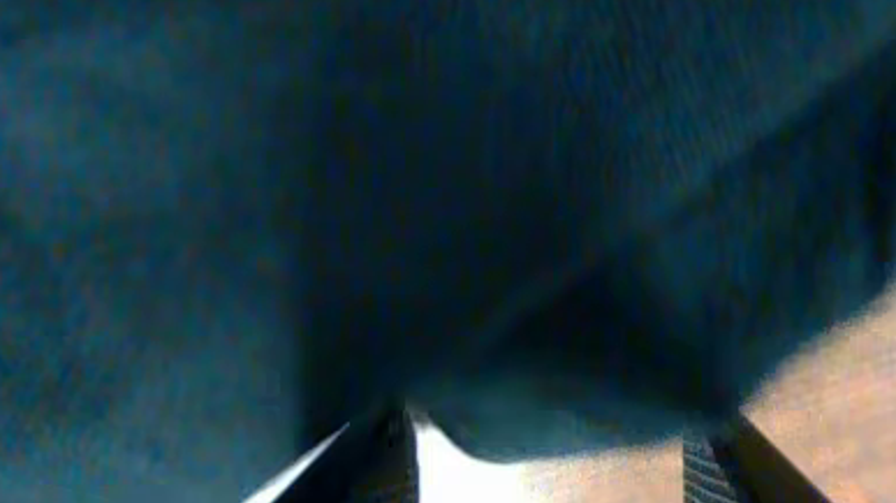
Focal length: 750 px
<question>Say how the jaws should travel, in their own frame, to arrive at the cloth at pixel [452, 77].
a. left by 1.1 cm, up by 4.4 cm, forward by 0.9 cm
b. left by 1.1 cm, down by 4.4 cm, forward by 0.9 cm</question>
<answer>a. left by 1.1 cm, up by 4.4 cm, forward by 0.9 cm</answer>
